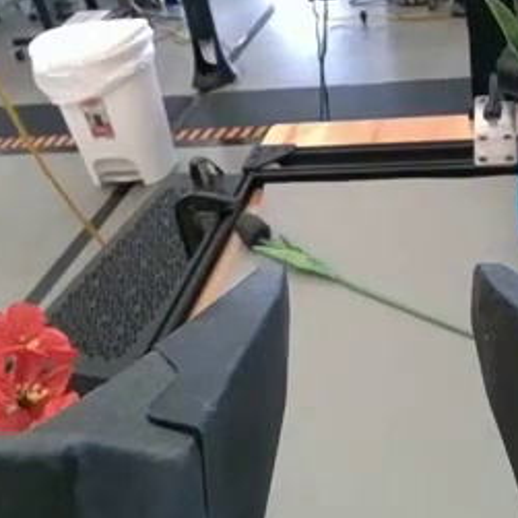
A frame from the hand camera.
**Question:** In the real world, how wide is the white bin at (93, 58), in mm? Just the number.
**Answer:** 367

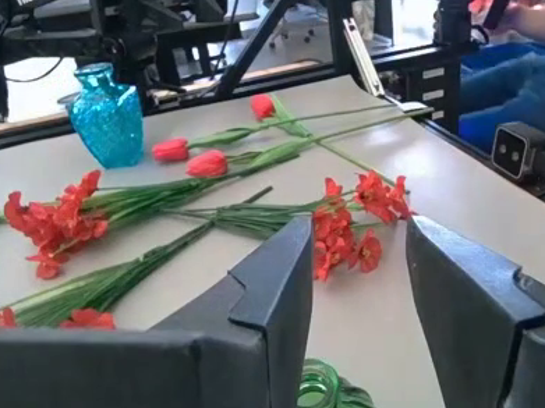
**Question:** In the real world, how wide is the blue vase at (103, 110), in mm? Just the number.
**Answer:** 80

